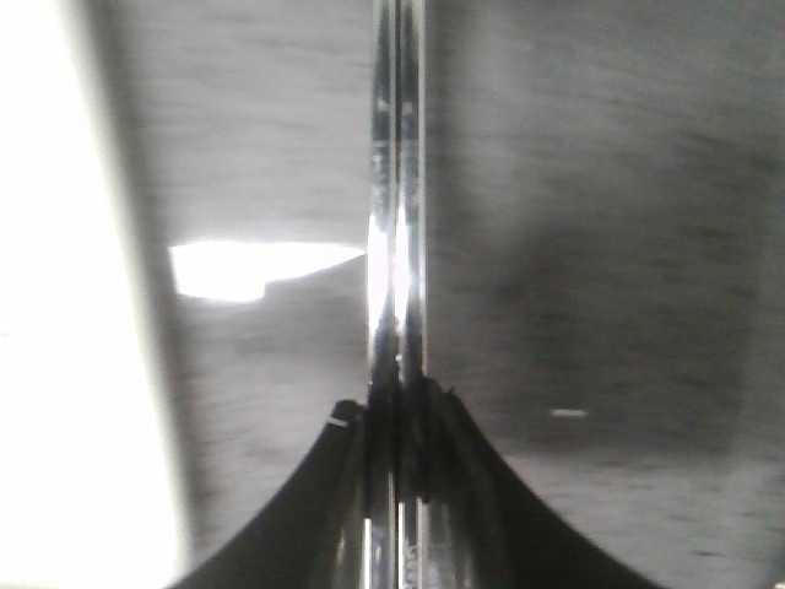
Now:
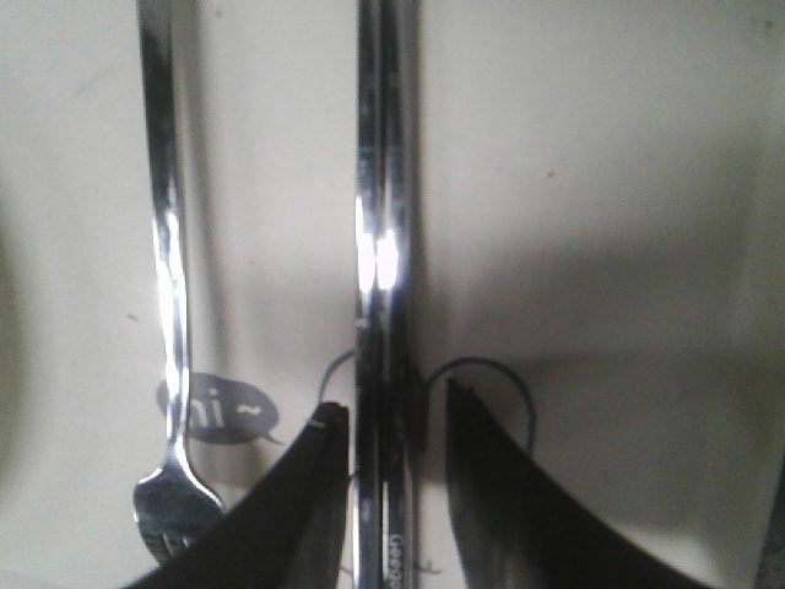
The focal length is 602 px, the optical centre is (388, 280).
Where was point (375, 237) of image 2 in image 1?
moved
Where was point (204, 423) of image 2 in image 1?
out of view
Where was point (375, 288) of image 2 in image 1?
moved
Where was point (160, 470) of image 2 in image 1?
out of view
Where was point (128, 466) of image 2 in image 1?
out of view
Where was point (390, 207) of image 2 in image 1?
moved
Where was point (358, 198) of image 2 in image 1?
moved
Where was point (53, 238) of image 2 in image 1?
out of view
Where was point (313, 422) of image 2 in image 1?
on the gripper
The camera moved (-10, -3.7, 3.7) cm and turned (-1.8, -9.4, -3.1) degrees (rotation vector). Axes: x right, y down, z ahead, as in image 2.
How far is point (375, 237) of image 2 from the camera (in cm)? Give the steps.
Match in image 1: it moved, so can't triangulate
Estimated depth ≈ 12.2 cm
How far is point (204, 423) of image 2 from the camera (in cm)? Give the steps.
Match in image 1: out of view, so can't triangulate
Estimated depth ≈ 14.6 cm
